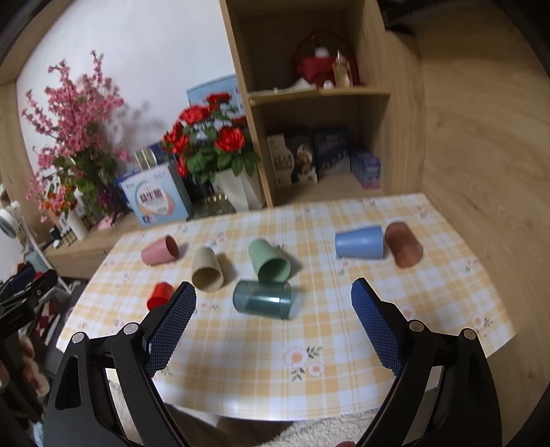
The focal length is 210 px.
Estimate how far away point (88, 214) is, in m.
0.979
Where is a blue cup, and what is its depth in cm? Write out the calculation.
Position in the image: (363, 242)
Opposite edges: (359, 228), (359, 258)
Apparent span = 258 - 228 = 30 px
Actual span ≈ 6.3 cm
Depth = focal length * actual span / apparent span = 210 * 6.3 / 30 = 44.1 cm
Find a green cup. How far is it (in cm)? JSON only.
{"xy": [272, 267], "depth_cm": 46.3}
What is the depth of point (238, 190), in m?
0.679
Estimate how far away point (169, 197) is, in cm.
78.5
